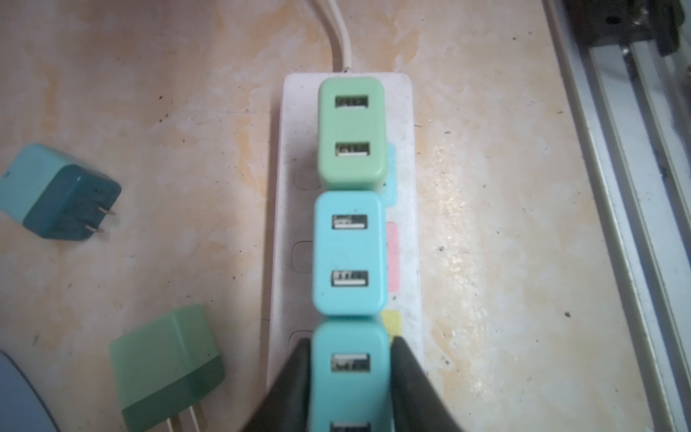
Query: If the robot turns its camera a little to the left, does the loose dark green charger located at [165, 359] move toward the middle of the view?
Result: yes
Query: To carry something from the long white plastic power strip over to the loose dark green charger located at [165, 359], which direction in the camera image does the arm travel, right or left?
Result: left
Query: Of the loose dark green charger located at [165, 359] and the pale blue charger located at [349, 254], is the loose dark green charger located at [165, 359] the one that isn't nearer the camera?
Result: yes
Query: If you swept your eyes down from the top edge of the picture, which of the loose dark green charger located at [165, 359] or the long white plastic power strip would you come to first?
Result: the long white plastic power strip
